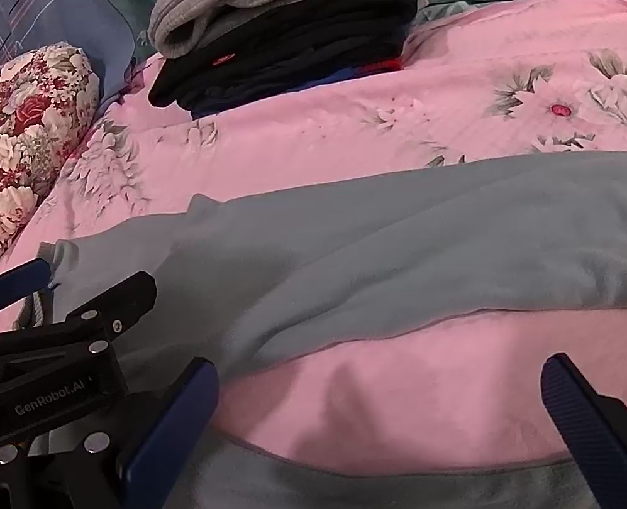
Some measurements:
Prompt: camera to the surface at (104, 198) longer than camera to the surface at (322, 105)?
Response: yes

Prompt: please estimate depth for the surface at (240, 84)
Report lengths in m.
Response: 0.33 m

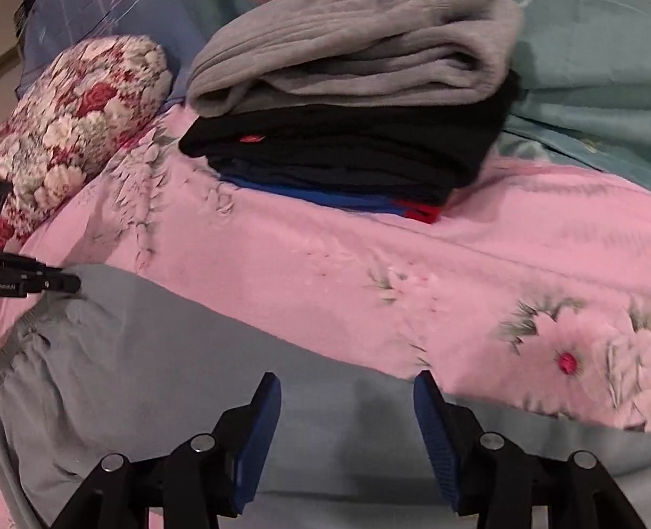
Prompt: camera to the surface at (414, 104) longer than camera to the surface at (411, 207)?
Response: no

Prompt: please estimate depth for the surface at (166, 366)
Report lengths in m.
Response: 0.21 m

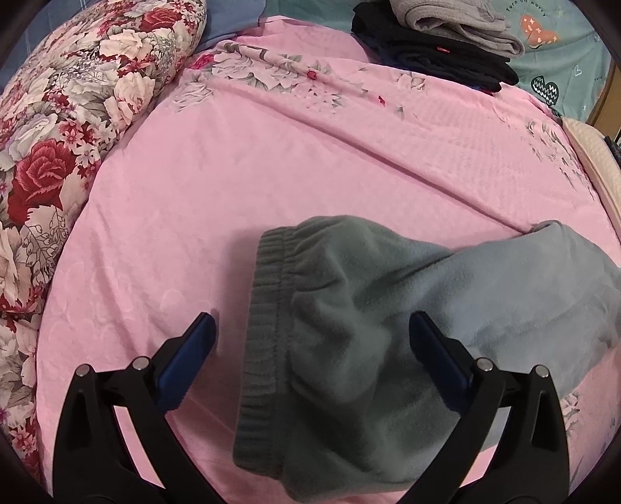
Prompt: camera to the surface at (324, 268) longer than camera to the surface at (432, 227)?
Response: no

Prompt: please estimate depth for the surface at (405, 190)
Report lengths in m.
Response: 0.16 m

